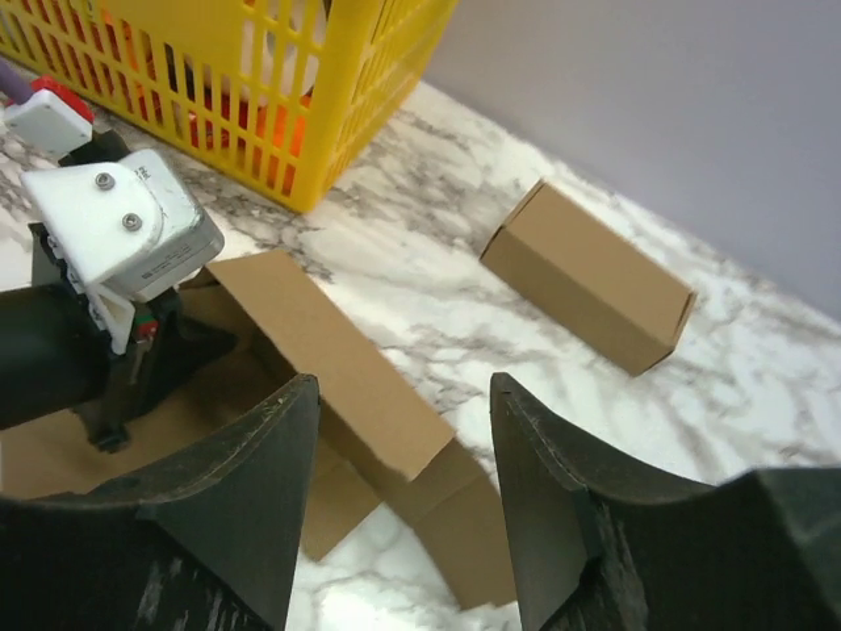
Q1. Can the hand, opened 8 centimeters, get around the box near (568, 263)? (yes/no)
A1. no

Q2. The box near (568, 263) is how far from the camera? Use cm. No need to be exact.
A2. 45 centimeters

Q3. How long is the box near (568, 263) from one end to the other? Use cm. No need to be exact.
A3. 18 centimeters

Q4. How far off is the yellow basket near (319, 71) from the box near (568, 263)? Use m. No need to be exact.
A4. 0.25 meters

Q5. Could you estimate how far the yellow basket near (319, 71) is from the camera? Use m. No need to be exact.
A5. 0.32 meters

